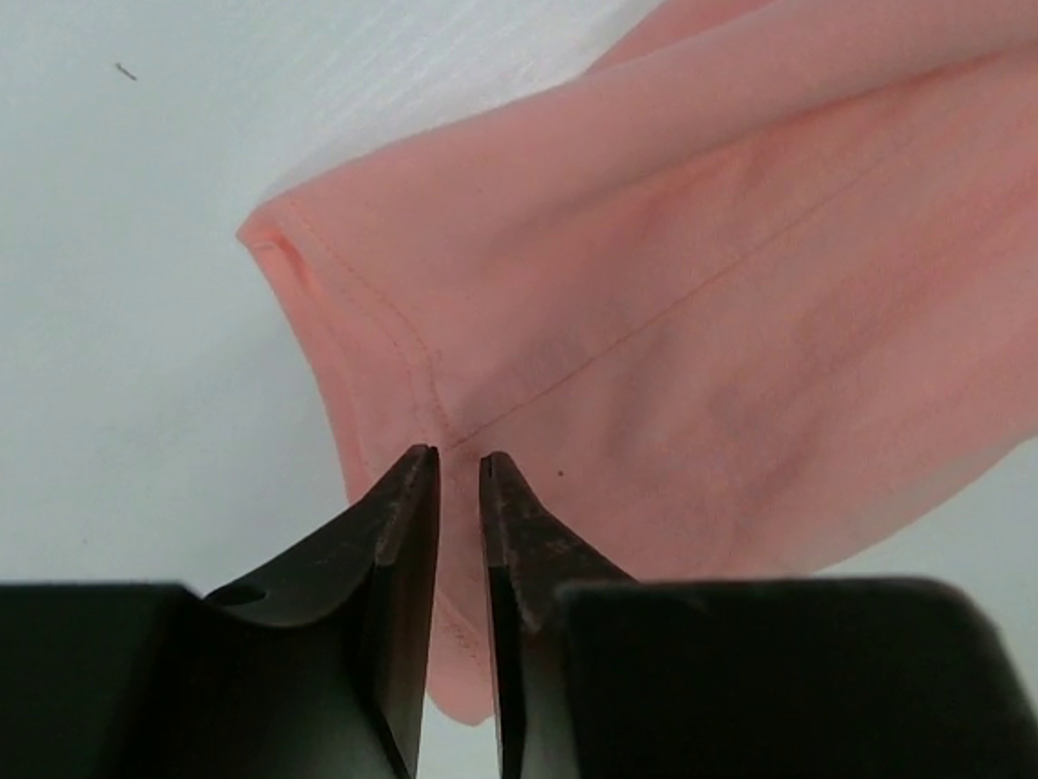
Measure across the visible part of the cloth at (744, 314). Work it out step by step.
Actual size ~ 12.2 cm
Endpoints: (622, 39), (850, 552)
Size in the image = sqrt((850 - 622)**2 + (552 - 39)**2) = 561 px
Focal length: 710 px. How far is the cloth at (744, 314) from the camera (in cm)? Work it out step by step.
Distance = focal length * actual size / size in the image = 710 * 12.2 / 561 = 15.4 cm
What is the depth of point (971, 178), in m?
0.128
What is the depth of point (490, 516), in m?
0.103
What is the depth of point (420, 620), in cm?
12.4
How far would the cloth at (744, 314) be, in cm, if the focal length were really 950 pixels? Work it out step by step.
Distance = focal length * actual size / size in the image = 950 * 12.2 / 561 = 20.7 cm
